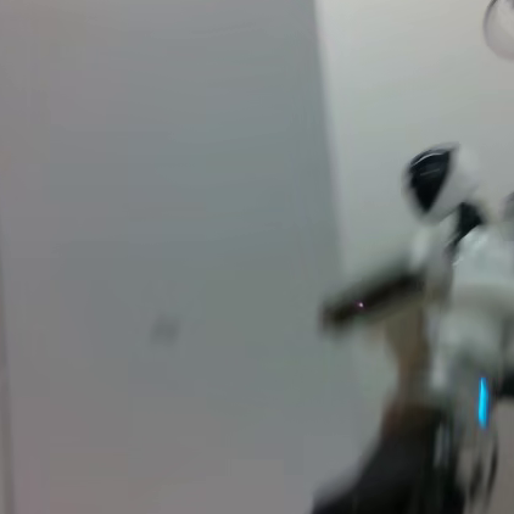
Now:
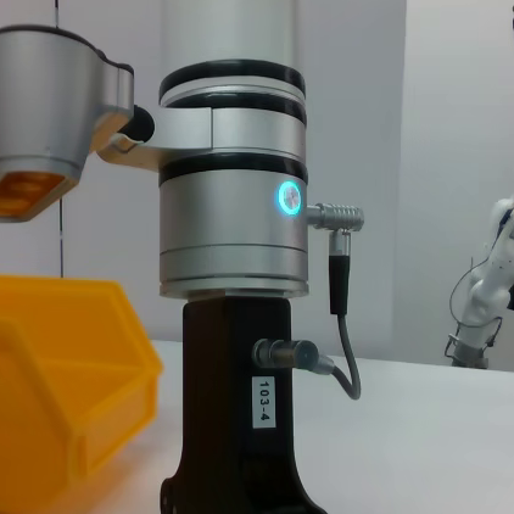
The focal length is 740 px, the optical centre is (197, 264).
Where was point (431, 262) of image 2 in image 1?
[355, 414]
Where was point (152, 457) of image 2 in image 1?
out of view
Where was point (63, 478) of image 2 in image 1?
out of view
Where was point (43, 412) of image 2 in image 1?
out of view
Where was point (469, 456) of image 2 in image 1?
out of view
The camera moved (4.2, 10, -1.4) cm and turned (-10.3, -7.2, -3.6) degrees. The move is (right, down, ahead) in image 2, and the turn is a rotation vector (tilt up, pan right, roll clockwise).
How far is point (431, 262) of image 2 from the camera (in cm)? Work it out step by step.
In image 1: (355, 414)
Lens distortion: small
With the camera's turn undone = (355, 414) rotated by (10.3, 7.2, 3.6) degrees = (445, 294)
Parallax in y = 294 − 262 = 32 px
Pixels from centre = 294 − 264 = 30 px
Depth = (focal length × move down − pixels from centre × move ahead) ÷ parallax = (740 × 10 − 30 × (-1.4)) ÷ 32 = (7400 − (-42)) ÷ 32 = 7442 ÷ 32 = 232.6 cm
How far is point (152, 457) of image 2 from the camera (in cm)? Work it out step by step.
In image 1: out of view, so can't triangulate
Depth by eye ≈ 52.0 cm
